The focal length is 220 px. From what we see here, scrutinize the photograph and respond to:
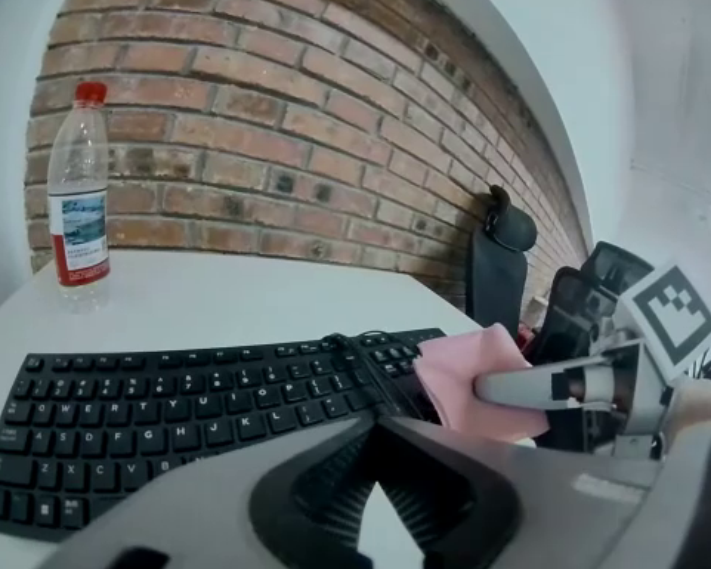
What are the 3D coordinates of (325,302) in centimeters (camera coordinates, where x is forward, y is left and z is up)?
(34.1, 4.6, -2.7)

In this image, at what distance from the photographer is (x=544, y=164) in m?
0.76

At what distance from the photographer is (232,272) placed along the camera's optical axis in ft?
1.13

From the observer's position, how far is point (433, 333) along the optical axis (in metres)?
0.29

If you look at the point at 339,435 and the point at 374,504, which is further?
the point at 374,504

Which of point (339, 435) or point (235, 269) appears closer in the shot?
point (339, 435)

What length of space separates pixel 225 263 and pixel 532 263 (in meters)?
1.49

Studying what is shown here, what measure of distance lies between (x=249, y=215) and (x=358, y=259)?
269 millimetres

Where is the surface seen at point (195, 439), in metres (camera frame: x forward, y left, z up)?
(0.091, 0.090, -0.082)

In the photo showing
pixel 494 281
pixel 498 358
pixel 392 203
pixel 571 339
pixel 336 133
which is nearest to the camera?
pixel 498 358

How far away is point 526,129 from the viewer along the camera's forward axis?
0.62 meters

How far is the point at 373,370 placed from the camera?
18.6 cm

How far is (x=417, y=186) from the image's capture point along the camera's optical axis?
0.54 metres

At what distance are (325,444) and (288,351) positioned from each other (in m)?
0.11

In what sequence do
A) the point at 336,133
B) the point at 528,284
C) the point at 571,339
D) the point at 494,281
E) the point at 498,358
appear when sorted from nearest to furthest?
the point at 498,358 → the point at 336,133 → the point at 494,281 → the point at 571,339 → the point at 528,284

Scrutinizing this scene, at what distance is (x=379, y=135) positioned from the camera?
440 millimetres

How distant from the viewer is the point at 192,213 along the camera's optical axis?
34.8cm

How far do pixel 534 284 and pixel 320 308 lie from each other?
1.60 meters

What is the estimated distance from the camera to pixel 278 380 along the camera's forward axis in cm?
14.8

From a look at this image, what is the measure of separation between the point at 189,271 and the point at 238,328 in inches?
6.61

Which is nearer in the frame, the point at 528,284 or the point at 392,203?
the point at 392,203

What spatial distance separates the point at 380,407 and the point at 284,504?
12.7 centimetres

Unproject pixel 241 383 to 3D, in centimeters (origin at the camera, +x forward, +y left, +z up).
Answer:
(13.4, 7.9, -6.6)
